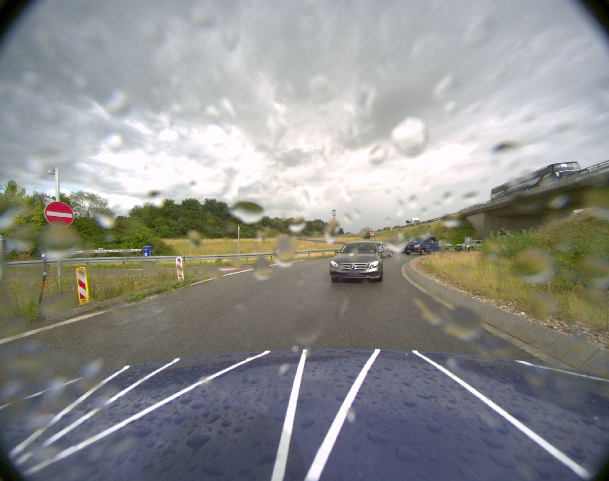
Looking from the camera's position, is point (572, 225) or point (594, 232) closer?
point (594, 232)

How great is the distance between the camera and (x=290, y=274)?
1058 cm

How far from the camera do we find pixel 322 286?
7778 millimetres

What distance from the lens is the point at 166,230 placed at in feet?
232

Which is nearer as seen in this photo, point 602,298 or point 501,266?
point 602,298

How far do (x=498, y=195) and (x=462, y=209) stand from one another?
8.25 meters

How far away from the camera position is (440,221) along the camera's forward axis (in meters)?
53.5

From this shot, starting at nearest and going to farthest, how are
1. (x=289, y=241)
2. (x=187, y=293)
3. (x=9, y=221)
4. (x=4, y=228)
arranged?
(x=187, y=293), (x=9, y=221), (x=4, y=228), (x=289, y=241)

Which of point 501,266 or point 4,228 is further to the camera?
point 4,228

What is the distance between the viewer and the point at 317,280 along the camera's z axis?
894 cm

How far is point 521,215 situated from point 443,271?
131ft

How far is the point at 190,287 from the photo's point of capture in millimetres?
8335

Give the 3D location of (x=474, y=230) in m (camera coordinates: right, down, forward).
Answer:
(31.21, -2.39, 39.69)

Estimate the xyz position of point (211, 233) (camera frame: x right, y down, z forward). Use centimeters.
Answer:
(-3513, -368, 7962)

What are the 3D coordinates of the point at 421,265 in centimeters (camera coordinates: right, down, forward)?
(615, 118, 1135)

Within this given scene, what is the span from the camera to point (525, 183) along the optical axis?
30142 mm

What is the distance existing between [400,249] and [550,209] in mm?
21791

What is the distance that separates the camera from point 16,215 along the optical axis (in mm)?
19099

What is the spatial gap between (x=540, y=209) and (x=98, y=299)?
42089mm

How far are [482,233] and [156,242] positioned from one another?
170 feet

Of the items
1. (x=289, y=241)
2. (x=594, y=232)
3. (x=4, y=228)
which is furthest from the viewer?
(x=289, y=241)

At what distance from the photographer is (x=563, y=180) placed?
70.3ft

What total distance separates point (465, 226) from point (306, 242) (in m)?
39.5
